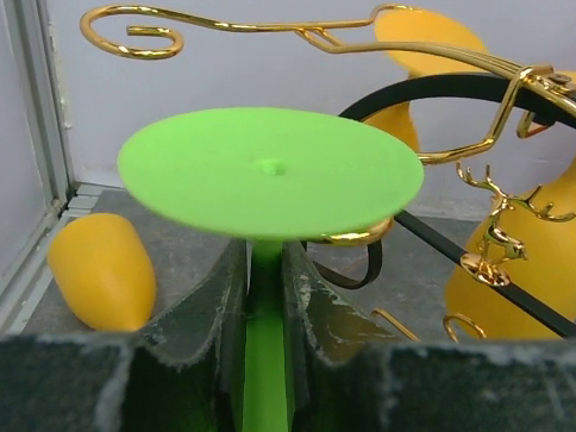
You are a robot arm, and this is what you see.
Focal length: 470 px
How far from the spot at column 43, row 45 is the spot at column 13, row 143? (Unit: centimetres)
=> I get 11.5 centimetres.
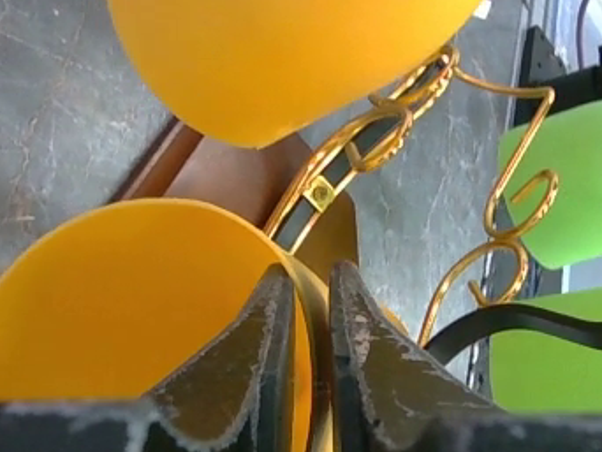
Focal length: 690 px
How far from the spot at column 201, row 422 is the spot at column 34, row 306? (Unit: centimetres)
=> I get 10.3 centimetres.
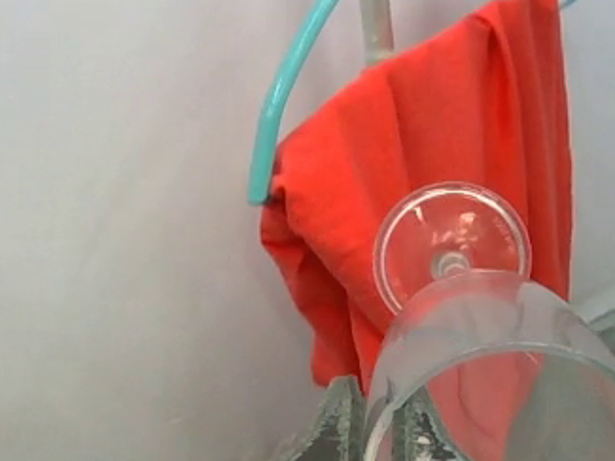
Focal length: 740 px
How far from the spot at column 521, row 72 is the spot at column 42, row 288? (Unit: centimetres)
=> I get 38.4 centimetres.
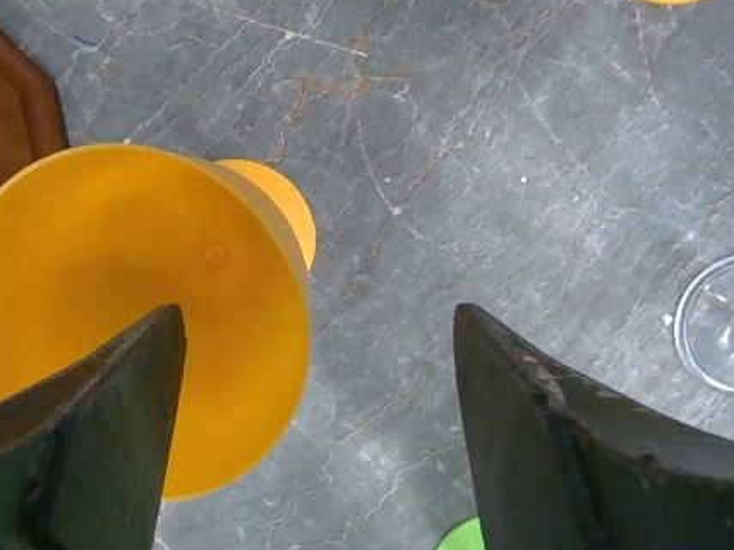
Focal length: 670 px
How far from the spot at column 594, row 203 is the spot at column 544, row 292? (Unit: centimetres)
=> I get 4.7 centimetres.
